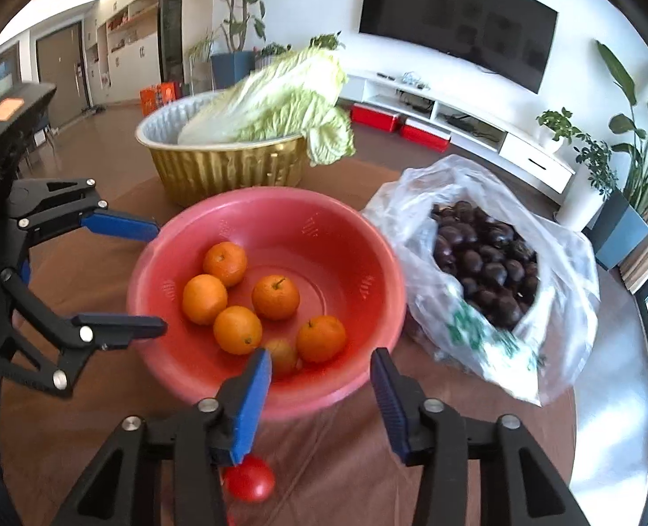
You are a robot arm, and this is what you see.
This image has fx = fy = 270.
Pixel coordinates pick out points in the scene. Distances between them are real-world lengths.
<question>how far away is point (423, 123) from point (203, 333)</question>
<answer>1.987 m.</answer>
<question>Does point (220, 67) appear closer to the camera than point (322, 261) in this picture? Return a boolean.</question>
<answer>False</answer>
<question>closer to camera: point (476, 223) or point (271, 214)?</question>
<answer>Point (271, 214).</answer>
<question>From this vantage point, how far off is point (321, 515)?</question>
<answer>0.116 m.</answer>
